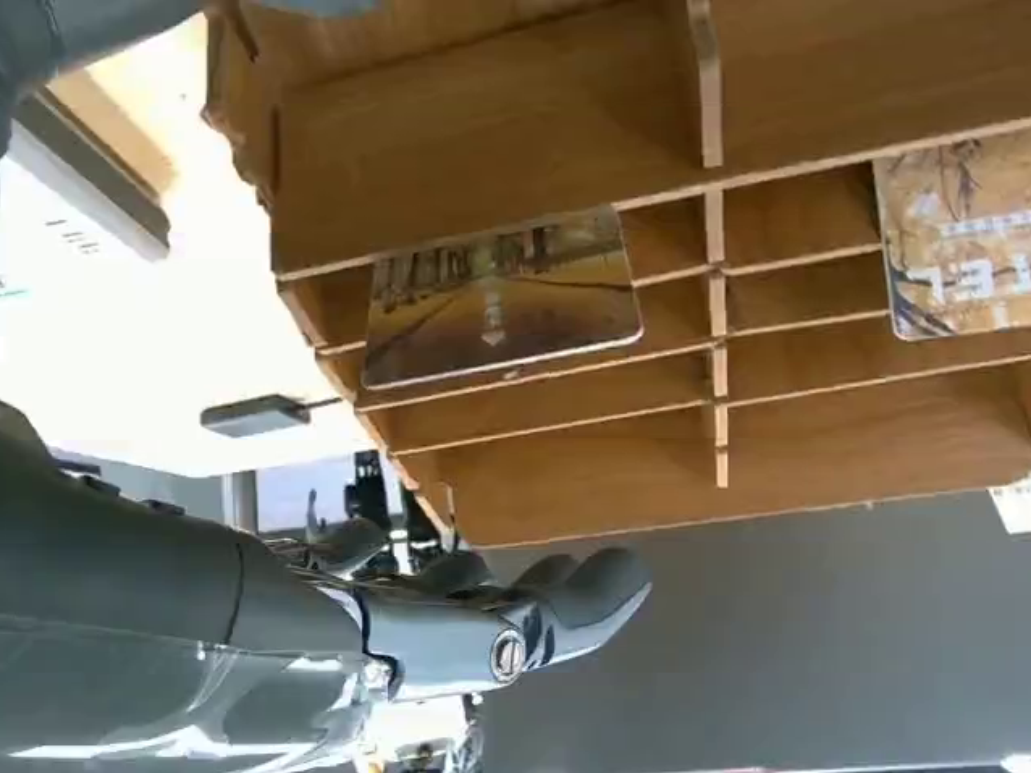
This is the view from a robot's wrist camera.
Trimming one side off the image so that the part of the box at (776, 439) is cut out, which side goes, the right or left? right
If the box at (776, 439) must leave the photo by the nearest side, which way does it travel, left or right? right
